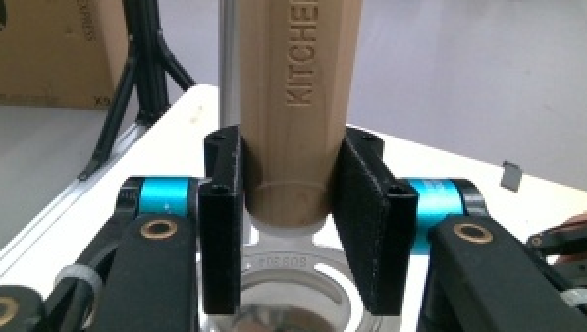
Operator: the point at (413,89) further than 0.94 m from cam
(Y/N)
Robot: Y
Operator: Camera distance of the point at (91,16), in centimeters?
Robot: 123.9 cm
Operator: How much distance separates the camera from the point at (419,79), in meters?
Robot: 1.890 m
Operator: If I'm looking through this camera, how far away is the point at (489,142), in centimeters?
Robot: 162.5 cm
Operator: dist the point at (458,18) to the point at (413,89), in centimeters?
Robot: 84.2 cm
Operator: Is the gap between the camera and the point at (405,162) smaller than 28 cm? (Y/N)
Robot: N
